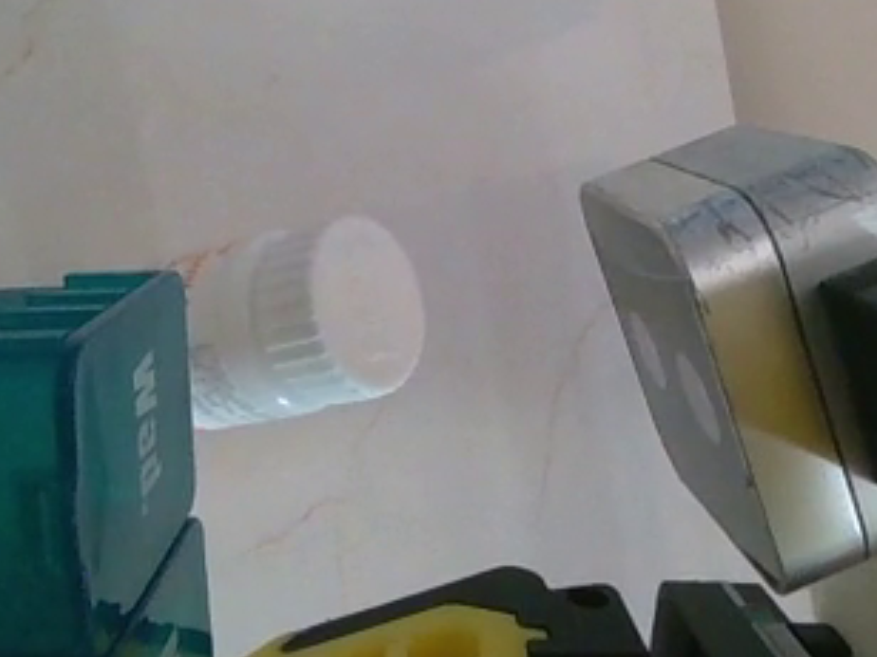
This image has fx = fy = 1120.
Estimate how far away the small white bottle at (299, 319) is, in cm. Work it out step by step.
True span ~ 4.1 cm
Edges: (281, 230), (318, 411)
Apparent span = sqrt((318 - 281)**2 + (411 - 230)**2) = 185 px
Distance from the camera = focal length * true span / apparent span = 1120 * 4.1 / 185 = 24.8 cm
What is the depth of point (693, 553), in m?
0.56
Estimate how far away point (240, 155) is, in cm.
34.6
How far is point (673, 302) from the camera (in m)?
0.11
